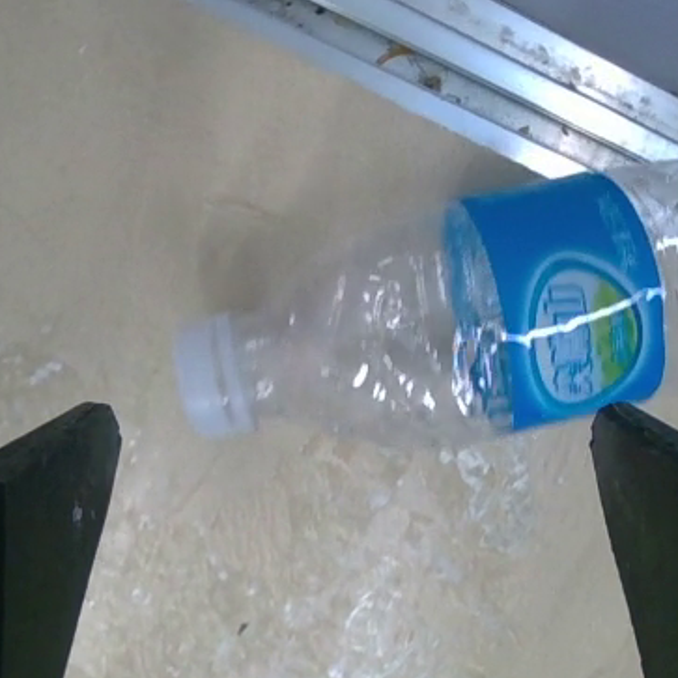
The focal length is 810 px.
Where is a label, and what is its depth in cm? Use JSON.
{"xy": [565, 240], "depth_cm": 19.7}
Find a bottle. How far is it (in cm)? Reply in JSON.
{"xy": [570, 296], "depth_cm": 19.6}
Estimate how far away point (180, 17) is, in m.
0.214
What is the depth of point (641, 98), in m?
0.258
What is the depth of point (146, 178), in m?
0.224
